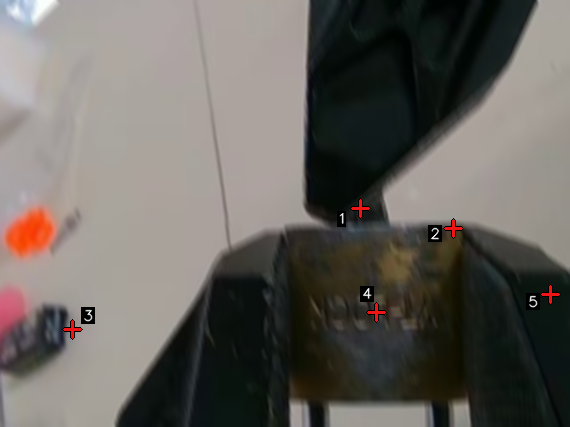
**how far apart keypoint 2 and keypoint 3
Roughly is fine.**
0.35 m

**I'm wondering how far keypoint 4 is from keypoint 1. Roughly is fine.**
0.02 m

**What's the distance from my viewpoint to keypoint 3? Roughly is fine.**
0.41 m

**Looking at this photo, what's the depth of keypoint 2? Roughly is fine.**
0.09 m

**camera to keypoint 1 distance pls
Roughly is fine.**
0.11 m

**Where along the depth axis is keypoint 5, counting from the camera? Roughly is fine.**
0.07 m

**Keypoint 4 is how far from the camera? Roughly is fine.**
0.09 m

